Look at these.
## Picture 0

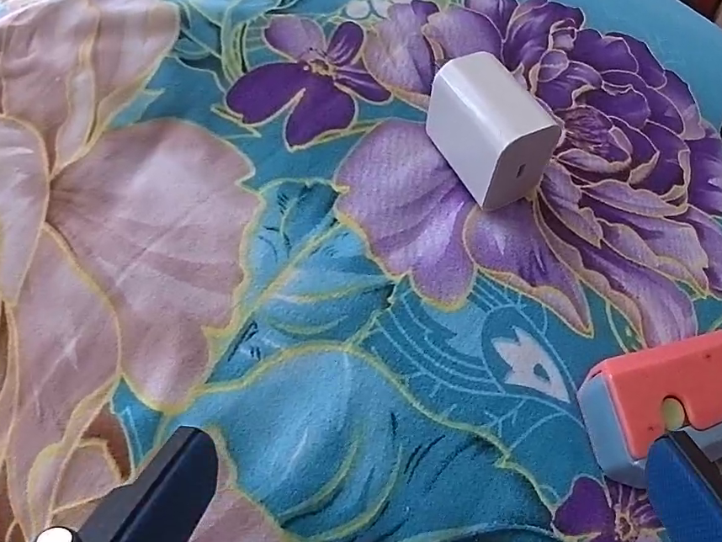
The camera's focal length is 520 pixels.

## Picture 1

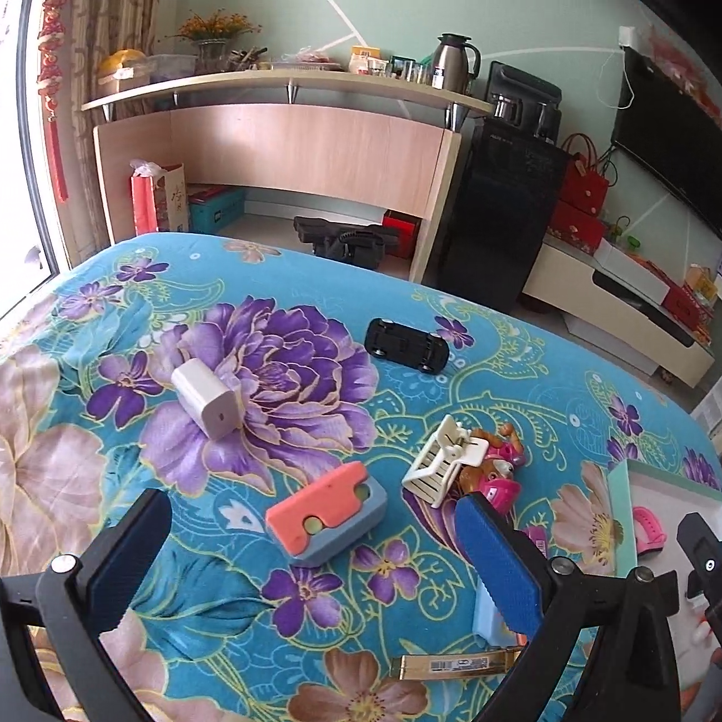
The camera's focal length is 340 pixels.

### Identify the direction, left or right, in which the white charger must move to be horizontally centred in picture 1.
right

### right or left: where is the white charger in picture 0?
right

